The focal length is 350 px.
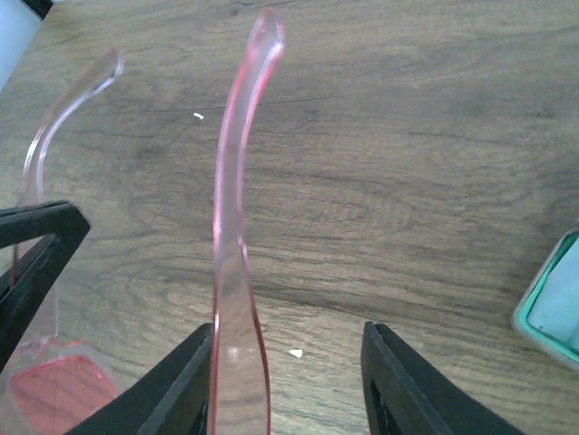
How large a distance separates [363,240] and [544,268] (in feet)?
0.34

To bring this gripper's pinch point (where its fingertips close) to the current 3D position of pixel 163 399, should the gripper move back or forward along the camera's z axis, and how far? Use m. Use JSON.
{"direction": "back", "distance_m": 0.035}

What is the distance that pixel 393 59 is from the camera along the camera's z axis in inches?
11.85

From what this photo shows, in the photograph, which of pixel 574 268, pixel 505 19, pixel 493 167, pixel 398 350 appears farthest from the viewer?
pixel 505 19

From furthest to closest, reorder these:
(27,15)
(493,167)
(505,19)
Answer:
1. (27,15)
2. (505,19)
3. (493,167)

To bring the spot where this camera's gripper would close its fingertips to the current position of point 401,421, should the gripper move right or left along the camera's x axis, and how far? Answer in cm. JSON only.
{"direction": "right", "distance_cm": 2.2}

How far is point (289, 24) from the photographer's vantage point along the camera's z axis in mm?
364

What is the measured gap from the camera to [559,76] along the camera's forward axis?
246mm

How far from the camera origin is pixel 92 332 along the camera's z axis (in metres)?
0.30

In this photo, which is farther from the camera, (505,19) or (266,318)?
(505,19)

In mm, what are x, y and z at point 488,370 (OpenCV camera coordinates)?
(112, 85, 195)

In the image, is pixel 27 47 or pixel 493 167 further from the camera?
pixel 27 47

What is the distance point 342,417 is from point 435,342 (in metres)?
0.07

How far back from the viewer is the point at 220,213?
0.29m

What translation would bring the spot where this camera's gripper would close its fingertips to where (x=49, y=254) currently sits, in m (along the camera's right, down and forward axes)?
(-0.108, -0.018, 0.060)

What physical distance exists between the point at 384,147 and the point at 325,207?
0.07m

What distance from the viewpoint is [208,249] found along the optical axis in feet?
0.95

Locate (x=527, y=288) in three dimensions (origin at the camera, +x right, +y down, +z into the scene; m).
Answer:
(0.140, 0.041, 0.203)

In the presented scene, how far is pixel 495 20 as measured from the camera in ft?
0.92

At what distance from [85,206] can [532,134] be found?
0.40 m

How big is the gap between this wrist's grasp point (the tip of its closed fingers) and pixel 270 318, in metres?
0.16

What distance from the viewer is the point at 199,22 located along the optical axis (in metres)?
0.42

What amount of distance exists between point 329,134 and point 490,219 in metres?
0.14

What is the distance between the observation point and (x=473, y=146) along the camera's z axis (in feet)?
0.81

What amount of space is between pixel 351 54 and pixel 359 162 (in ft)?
0.38

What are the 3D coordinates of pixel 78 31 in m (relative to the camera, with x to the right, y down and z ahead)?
(-0.310, -0.275, 0.517)
